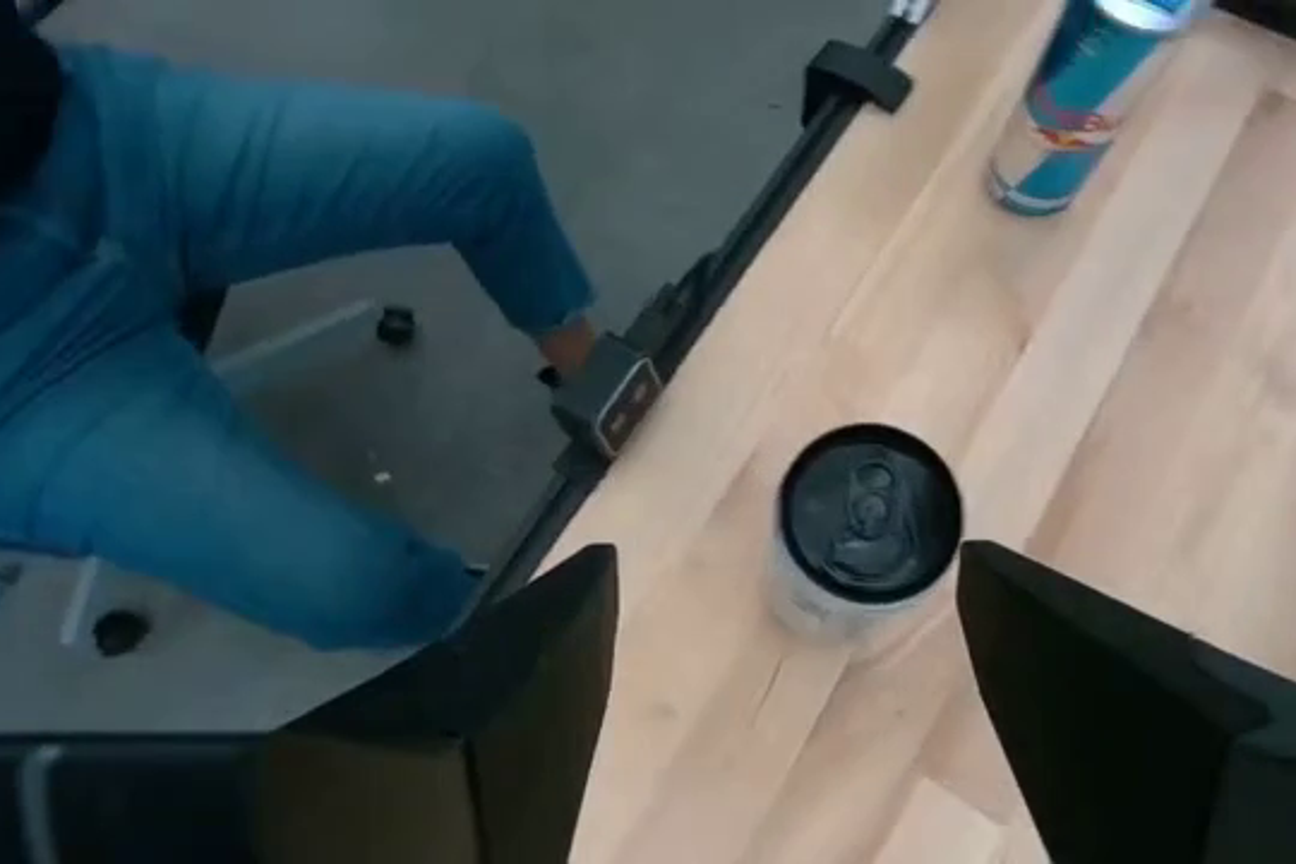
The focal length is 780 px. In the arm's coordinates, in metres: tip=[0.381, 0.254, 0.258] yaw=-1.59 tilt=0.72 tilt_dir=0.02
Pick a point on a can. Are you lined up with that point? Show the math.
Can: pixel (870, 519)
Where the gripper would land, going straight down: (768, 681)
Error right in the picture ≈ 0.028 m
Error up in the picture ≈ 0.038 m
Picture right, in the arm's axes = (cos(yaw), sin(yaw)) = (cos(-1.59), sin(-1.59)) = (-0.019, -1.000)
Picture up, in the arm's axes = (-sin(yaw), cos(yaw)) = (1.000, -0.019)
Move = error right × picture right + error up × picture up = 0.028 × (-0.019, -1.000) + 0.038 × (1.000, -0.019) = (0.037, -0.029) m
New position = tip + move = (0.381, 0.254) + (0.037, -0.029) = (0.418, 0.225) m
Distance to move = √(0.037² + (-0.029)²) = 0.047 m
Lined up (within 0.02 m)? 0.047 ≥ 0.02, so no
